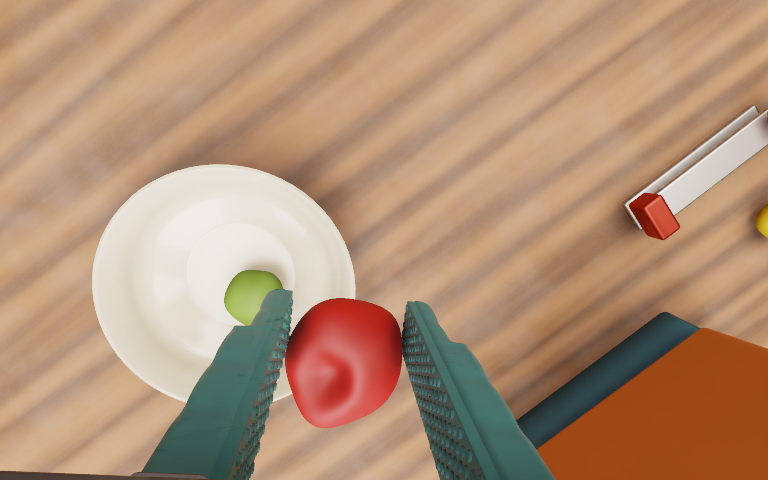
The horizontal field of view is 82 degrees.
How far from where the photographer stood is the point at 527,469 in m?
0.097

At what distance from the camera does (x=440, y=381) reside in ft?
0.443

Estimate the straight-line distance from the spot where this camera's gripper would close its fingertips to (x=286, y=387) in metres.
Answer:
0.139

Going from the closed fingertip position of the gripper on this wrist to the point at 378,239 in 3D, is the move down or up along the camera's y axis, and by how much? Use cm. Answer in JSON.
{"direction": "up", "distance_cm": 3.7}

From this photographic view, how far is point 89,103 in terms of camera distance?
0.308m

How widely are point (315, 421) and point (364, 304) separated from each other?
5.1 centimetres

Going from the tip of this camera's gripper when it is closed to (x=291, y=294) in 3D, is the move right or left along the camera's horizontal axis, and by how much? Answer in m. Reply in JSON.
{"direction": "left", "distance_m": 0.024}

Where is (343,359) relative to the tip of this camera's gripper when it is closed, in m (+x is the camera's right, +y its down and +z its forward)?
(0.001, 0.010, -0.031)

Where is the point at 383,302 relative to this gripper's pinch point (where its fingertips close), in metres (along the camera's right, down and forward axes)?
(0.016, 0.014, 0.154)

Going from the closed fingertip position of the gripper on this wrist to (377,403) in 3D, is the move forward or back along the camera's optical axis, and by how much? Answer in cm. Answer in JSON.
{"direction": "back", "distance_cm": 2.0}

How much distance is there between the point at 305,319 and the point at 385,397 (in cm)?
4.8

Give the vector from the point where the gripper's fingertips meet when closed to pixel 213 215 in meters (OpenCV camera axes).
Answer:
(-0.107, -0.055, 0.116)

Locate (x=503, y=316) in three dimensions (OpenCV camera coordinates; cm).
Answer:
(10.1, 6.4, 37.1)

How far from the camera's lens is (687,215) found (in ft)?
1.210

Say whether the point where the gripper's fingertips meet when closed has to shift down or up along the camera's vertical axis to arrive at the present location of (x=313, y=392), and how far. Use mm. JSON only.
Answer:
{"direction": "down", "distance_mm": 25}

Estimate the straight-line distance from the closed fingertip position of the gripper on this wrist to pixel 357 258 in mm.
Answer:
146

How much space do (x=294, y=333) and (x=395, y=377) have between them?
1.83 inches

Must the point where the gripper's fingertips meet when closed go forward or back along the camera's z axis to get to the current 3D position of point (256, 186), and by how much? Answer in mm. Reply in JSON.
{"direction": "forward", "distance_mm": 101}

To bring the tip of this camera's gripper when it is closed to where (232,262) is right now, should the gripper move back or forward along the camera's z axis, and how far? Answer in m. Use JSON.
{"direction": "forward", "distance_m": 0.129}

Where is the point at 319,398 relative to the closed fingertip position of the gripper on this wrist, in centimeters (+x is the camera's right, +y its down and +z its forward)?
(-1.0, 2.8, -2.5)
